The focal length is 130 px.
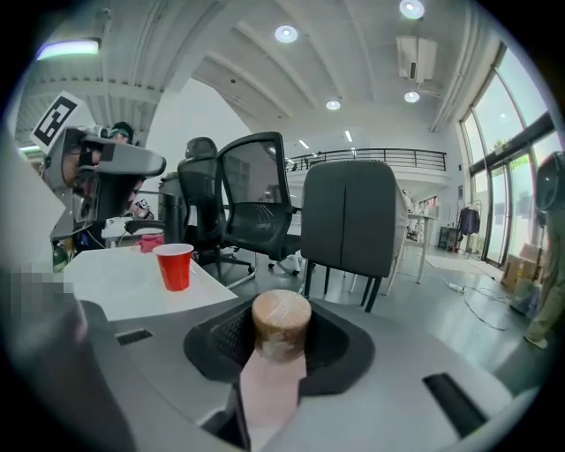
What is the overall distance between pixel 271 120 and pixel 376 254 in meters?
7.626

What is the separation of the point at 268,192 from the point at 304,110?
22.192 feet

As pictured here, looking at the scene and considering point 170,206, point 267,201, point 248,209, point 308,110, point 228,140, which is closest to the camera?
point 170,206

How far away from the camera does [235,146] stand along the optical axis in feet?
2.008

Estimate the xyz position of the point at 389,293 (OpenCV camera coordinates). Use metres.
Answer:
(0.985, 0.602, 0.958)

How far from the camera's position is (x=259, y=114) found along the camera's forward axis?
5080 millimetres

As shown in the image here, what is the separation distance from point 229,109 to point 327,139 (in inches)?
175.41

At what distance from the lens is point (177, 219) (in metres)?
0.242

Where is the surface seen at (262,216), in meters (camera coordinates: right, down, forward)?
(-0.111, -0.064, 0.731)

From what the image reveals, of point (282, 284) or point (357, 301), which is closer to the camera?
point (357, 301)

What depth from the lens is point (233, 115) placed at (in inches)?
98.81

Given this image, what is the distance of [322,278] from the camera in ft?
4.260

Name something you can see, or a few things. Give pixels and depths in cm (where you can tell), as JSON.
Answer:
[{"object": "brown cap", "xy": [281, 322]}, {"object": "red cup", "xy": [174, 266], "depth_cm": 18.7}]

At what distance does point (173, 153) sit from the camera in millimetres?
1487

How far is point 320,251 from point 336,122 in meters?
6.551

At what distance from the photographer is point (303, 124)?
5227 mm

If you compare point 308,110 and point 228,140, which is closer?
point 228,140

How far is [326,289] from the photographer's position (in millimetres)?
1089
